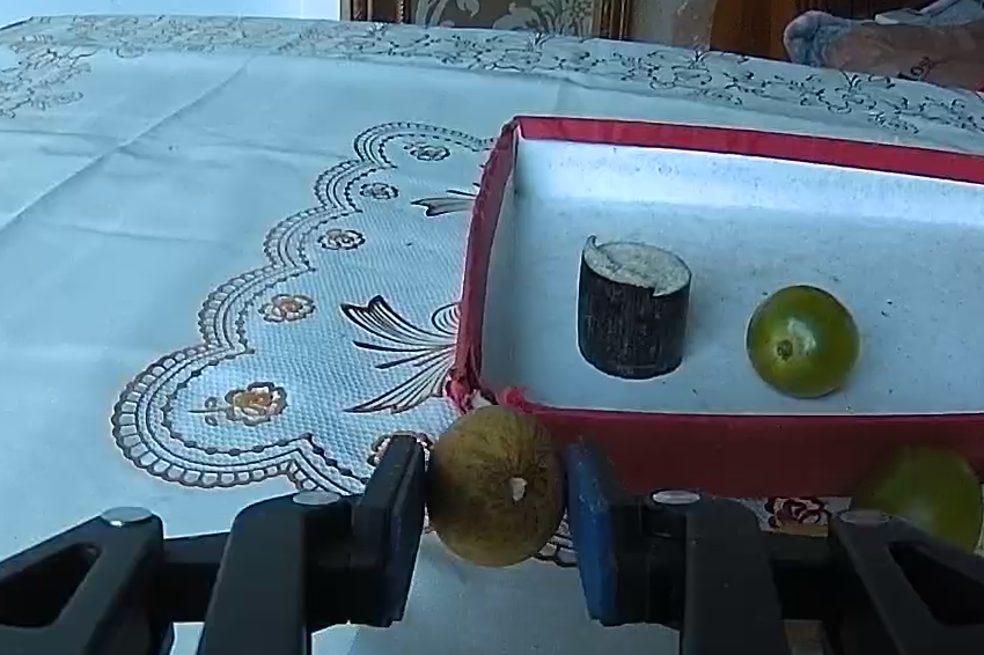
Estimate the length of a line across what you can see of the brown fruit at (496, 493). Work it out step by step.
Actual size ≈ 2.8 cm
Opposite edges: (496, 405), (496, 567)
Size in the image = 567 - 405 = 162 px
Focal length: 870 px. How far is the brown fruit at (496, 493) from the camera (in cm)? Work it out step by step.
Depth = focal length * actual size / size in the image = 870 * 2.8 / 162 = 15.0 cm
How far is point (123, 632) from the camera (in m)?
0.075
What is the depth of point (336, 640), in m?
0.165
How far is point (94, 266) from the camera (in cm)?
29.8
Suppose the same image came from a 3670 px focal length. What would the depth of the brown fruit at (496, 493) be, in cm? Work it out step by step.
Depth = focal length * actual size / size in the image = 3670 * 2.8 / 162 = 63.4 cm
